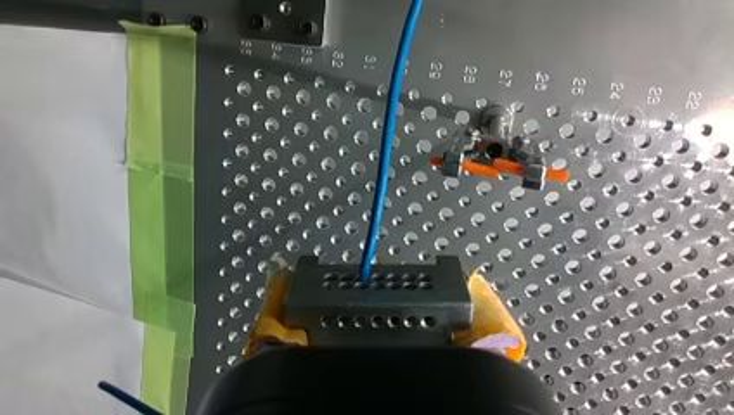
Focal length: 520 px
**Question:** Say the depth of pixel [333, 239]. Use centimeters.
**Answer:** ~35.2 cm

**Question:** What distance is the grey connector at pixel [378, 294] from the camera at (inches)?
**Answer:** ~4.9 in

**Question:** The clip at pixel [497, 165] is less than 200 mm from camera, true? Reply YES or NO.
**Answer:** YES

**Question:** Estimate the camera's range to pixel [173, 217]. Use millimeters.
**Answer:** ~373 mm

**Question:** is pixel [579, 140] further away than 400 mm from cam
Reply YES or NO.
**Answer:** NO

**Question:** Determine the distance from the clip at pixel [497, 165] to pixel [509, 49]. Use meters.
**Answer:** ~0.164 m

